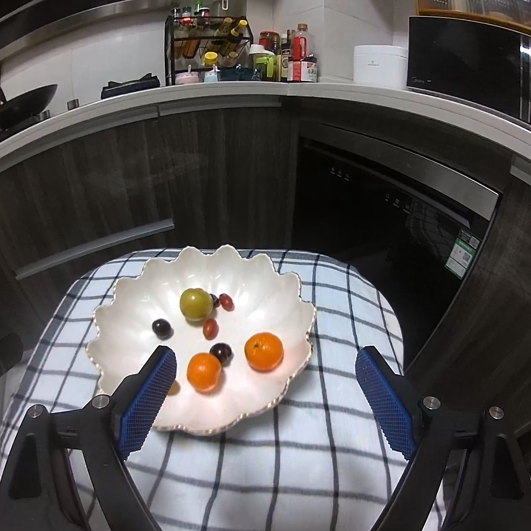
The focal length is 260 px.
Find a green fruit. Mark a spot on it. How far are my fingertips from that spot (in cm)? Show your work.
Where the fingertips would meet: at (268, 346), depth ~ 12.9 cm
Green fruit: at (195, 301), depth ~ 33.7 cm
Ahead = object depth - fingertip depth = 33.7 - 12.9 = 20.8 cm
Right of the fingertips ~ -9.5 cm
Down from the fingertips ~ -0.2 cm
Distance = sqrt(ahead**2 + right**2 + down**2) = sqrt(20.8**2 + (-9.5)**2 + (-0.2)**2) = 22.9 cm
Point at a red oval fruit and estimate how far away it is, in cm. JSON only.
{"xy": [209, 329], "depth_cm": 33.7}
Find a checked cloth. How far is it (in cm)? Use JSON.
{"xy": [314, 464], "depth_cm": 21.2}
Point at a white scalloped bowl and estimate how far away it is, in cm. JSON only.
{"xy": [267, 303], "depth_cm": 36.9}
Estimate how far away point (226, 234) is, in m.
0.852
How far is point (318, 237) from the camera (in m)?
0.786
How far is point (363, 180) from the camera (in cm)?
53.6
